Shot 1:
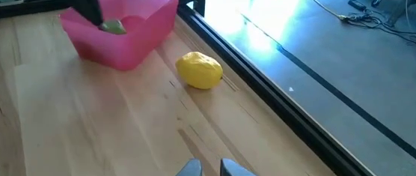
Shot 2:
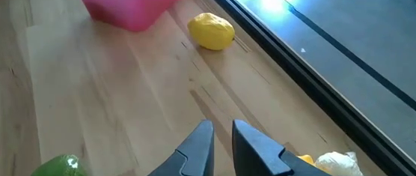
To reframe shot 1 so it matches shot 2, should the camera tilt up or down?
down
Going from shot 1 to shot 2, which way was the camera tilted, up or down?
down
